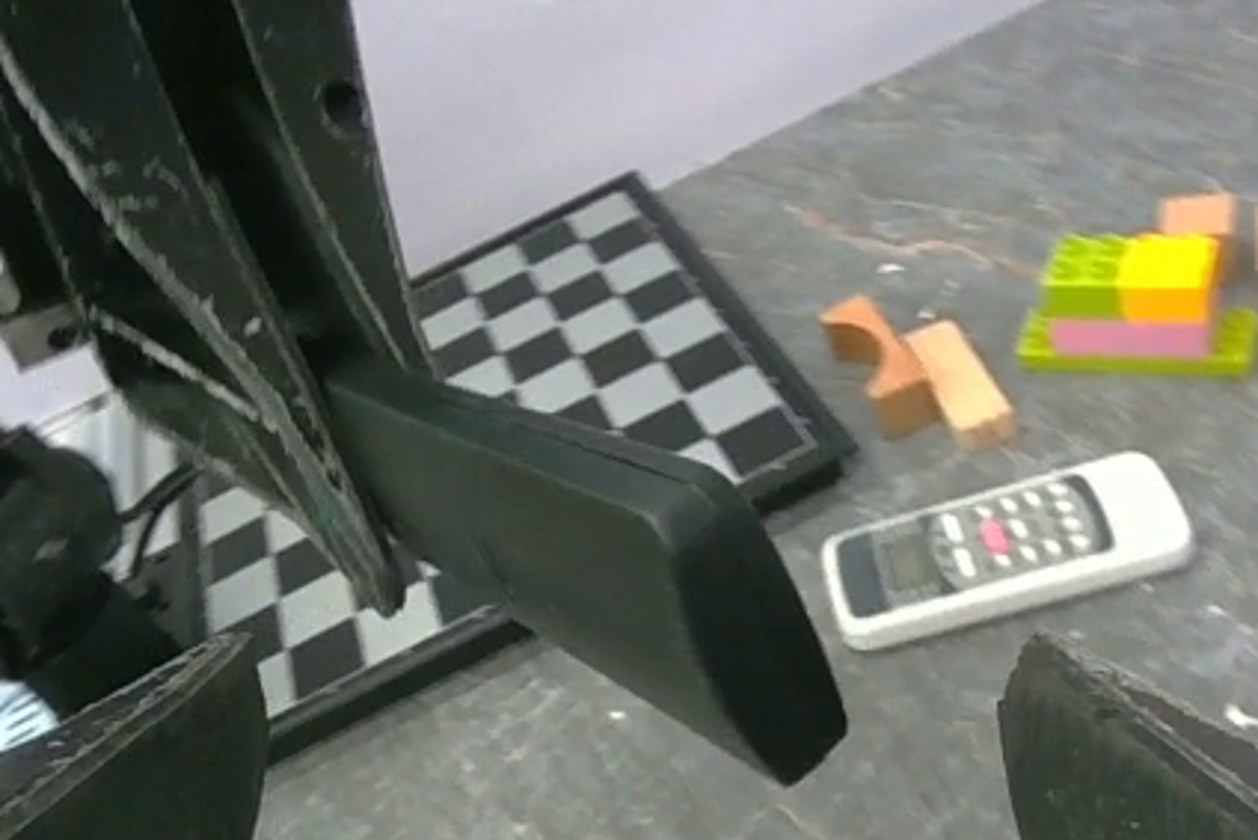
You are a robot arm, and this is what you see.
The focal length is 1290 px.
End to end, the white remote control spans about 13.2 cm.
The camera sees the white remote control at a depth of 47.8 cm.
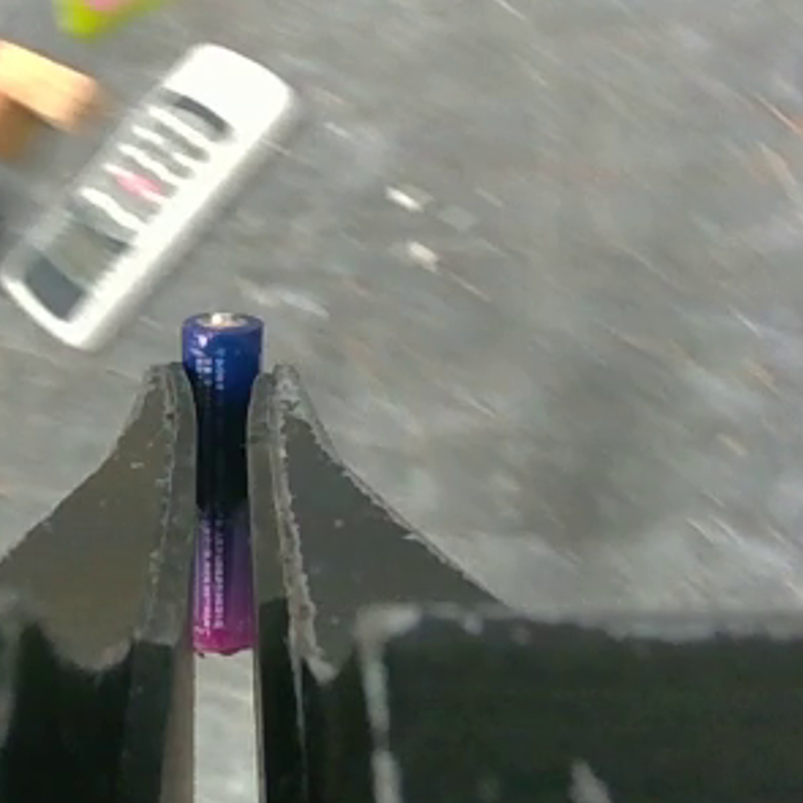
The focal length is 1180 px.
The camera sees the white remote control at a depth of 46.6 cm.
